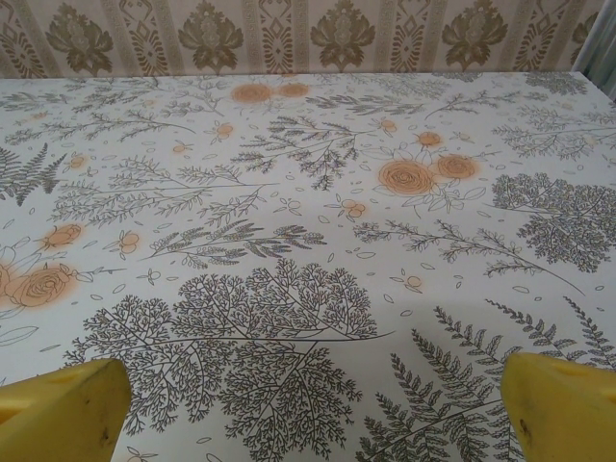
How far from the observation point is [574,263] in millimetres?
220

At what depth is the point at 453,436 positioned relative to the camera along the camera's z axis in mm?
158

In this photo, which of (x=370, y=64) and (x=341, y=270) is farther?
(x=370, y=64)

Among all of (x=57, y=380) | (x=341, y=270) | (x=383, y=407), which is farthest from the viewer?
(x=341, y=270)

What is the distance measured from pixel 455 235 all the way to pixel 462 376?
92mm

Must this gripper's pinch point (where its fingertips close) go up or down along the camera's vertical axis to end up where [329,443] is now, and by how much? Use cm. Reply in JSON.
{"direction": "down", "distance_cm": 5.4}

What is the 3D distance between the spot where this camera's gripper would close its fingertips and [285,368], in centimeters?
9.3

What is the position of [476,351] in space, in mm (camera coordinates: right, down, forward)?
(82, 60, 184)

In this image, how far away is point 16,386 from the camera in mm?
77

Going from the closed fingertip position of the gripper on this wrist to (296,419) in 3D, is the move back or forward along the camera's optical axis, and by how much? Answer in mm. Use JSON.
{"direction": "forward", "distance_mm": 71}

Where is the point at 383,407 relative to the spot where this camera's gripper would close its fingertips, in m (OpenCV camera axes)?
(0.031, 0.043, 0.074)

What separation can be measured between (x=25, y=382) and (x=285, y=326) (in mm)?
126

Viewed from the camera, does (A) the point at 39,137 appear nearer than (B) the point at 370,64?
Yes

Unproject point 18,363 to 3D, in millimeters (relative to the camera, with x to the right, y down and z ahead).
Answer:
(-143, 65, 182)

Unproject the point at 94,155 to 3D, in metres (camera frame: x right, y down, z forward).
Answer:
(-0.173, -0.060, 0.299)

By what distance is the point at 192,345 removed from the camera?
0.617ft

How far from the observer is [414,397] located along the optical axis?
0.557 ft

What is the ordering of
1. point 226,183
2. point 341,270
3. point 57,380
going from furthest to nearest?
point 226,183
point 341,270
point 57,380

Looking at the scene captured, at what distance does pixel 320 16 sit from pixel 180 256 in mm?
303

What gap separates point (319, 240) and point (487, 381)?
0.118 m

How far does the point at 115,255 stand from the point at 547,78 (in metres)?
0.430

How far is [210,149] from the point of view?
0.992ft

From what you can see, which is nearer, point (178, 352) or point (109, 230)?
point (178, 352)

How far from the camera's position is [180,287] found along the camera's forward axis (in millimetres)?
212

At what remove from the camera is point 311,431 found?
0.526 ft

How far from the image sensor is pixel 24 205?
0.259m

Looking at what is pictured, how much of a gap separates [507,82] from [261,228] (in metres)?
0.306
